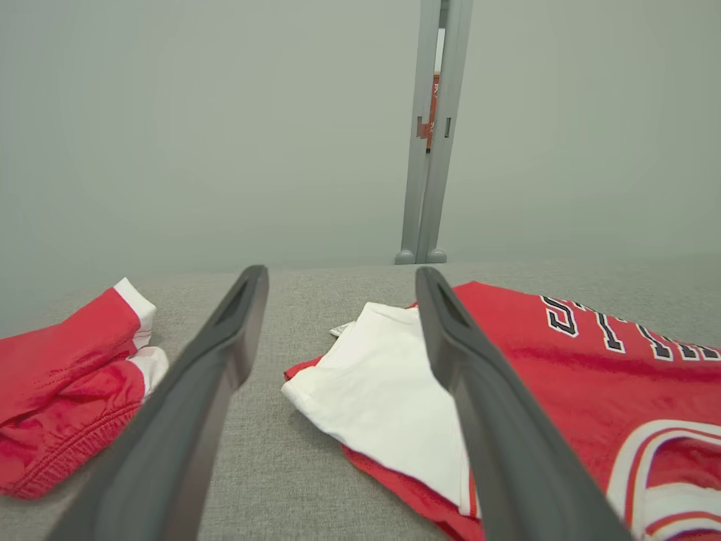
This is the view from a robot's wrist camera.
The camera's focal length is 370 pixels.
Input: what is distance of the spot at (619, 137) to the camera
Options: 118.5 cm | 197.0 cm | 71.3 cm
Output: 71.3 cm
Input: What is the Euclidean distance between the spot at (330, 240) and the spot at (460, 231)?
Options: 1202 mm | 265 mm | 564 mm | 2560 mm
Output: 265 mm
